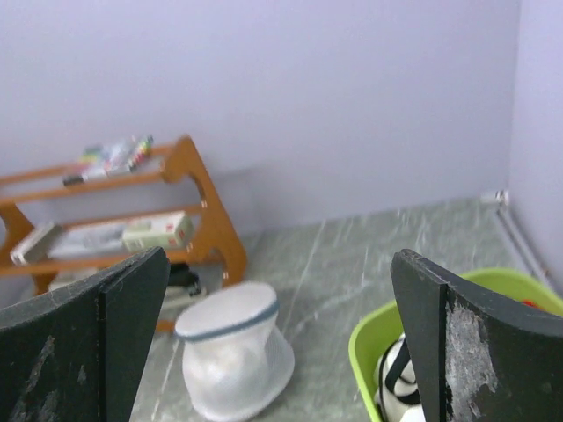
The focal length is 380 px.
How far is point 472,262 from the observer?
2.128ft

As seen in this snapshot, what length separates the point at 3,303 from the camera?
0.955m

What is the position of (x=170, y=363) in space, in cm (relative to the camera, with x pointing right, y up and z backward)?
(-19.3, -26.5, -66.7)

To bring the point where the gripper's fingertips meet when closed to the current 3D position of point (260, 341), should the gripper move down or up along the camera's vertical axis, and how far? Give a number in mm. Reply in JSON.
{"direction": "down", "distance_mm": 157}

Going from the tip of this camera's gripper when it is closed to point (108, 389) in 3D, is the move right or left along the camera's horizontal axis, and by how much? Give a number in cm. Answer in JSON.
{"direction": "left", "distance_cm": 4.5}

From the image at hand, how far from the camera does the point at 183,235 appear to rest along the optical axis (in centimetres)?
66.2

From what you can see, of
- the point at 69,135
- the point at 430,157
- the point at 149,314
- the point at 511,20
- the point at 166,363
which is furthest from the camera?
the point at 69,135

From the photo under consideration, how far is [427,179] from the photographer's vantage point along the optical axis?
2.521ft

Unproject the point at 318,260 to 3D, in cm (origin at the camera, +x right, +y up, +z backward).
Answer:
(7.3, -9.9, -76.2)

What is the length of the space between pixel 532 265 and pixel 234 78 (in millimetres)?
604

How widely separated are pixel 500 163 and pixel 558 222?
19.5 centimetres

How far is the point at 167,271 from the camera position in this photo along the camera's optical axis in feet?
0.496

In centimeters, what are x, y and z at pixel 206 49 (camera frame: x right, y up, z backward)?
(-13.0, 28.0, -66.3)

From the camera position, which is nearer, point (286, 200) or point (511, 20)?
point (511, 20)

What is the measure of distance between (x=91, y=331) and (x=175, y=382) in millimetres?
609

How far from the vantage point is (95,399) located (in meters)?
0.097

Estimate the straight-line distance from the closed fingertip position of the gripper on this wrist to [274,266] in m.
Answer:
0.639

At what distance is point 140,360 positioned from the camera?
0.124 meters

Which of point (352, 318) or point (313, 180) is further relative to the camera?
point (313, 180)

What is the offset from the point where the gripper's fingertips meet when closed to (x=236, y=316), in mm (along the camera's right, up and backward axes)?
(-62, -129, -388)

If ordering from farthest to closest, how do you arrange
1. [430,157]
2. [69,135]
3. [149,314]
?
[69,135] → [430,157] → [149,314]

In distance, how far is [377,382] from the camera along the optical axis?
485 millimetres

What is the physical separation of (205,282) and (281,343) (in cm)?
27.0

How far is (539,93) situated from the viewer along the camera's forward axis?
0.555 metres

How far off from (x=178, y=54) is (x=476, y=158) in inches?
23.23

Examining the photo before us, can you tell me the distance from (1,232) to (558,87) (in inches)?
47.50

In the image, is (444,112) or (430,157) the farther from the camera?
(430,157)
